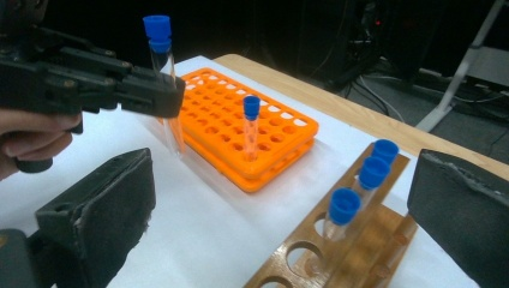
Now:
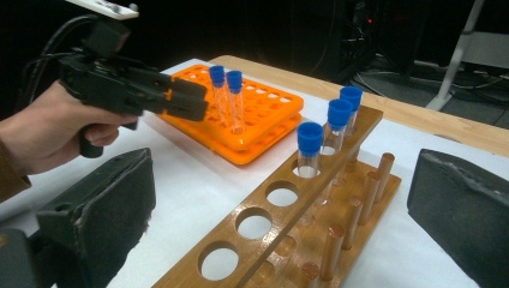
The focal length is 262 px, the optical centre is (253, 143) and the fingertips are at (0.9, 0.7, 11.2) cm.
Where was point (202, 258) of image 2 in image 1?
out of view
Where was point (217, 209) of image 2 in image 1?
[221, 236]
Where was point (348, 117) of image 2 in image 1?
[382, 179]
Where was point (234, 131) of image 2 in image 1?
[246, 156]
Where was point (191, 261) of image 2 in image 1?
out of view
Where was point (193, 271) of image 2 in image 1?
out of view
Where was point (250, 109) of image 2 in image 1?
[263, 131]
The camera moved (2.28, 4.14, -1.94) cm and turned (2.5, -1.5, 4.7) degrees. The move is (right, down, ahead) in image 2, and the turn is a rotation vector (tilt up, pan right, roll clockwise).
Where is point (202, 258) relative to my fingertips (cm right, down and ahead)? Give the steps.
Match in image 1: out of view, so can't triangulate
Estimated depth ~ 14.9 cm
Right of the camera = (x - centre x) * depth / focal length = (202 - 253) * 14.9 / 262 = -2.9 cm
Down from the camera = (y - centre y) * depth / focal length = (258 - 143) * 14.9 / 262 = 6.5 cm
Offset = (right, down, depth) - fingertips = (-2.9, 6.5, 14.9) - (0.9, 0.7, 11.2) = (-3.8, 5.8, 3.7) cm
Between the fingers? no
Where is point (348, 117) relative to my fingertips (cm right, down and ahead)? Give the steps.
Match in image 1: (382, 179)
Lens distortion: small
Corrected for the turn = (382, 179) rotated by (-2.5, 1.5, -4.7) degrees = (395, 180)
Parallax in y = 180 - 117 = 63 px
Pixels from centre = 180 - 143 = 37 px
Depth = (focal length * move down - pixels from centre * move ahead) / parallax = (262 * 4.14 - 37 * (-1.94)) / 63 = (1084.68 - (-71.78)) / 63 = 1156.46 / 63 = 18.4 cm
Right of the camera = (x - centre x) * depth / focal length = (348 - 253) * 18.4 / 262 = 6.7 cm
Down from the camera = (y - centre y) * depth / focal length = (117 - 143) * 18.4 / 262 = -1.8 cm
Offset = (right, down, depth) - fingertips = (6.7, -1.8, 18.4) - (0.9, 0.7, 11.2) = (5.8, -2.5, 7.2) cm
Between the fingers? no
